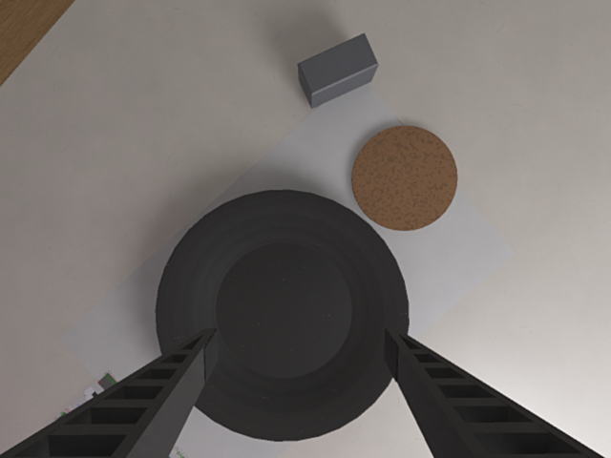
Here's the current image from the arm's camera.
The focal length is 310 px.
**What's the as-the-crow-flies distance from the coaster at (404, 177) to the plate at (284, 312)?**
They're about 172 millimetres apart.

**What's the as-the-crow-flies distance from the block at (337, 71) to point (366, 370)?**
They're about 269 millimetres apart.

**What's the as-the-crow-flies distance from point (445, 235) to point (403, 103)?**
They're about 133 millimetres apart.

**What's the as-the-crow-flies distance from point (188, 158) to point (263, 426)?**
They're about 262 millimetres apart.

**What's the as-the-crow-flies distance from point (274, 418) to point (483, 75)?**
They're about 379 millimetres apart.

